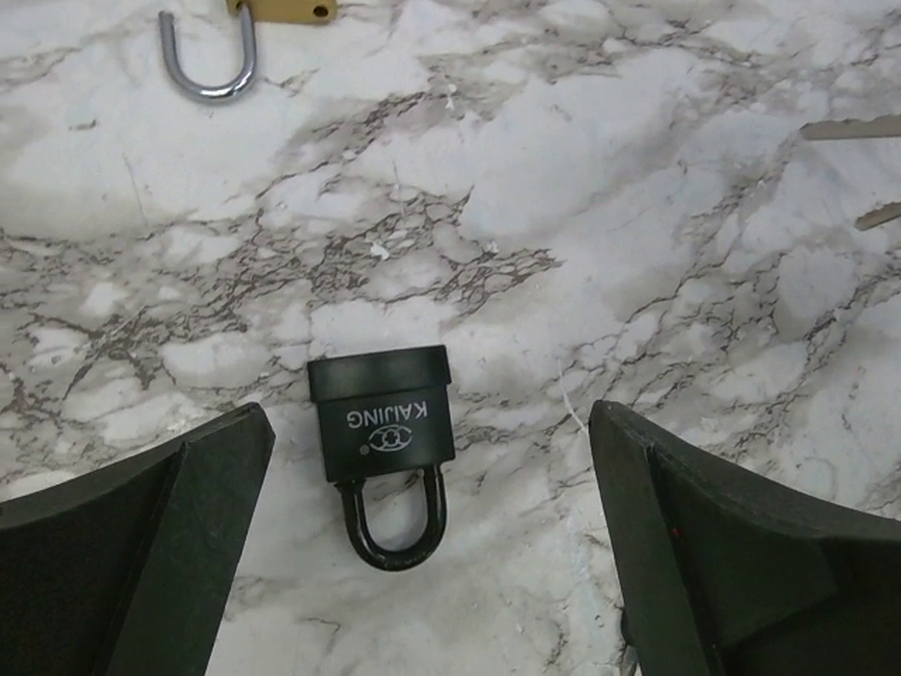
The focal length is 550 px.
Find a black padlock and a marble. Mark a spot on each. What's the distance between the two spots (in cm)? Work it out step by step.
Black padlock: at (383, 409), depth ≈ 21.3 cm
Marble: at (573, 193), depth ≈ 28.7 cm
Gap in the image plane ≈ 13.7 cm
Depth gap = 28.7 - 21.3 = 7.4 cm
Distance = √(gap in the image plane² + depth gap²) = √(13.7² + 7.4²) = 15.6 cm
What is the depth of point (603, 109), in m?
0.302
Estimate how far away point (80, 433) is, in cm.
20.4
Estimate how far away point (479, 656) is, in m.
0.236
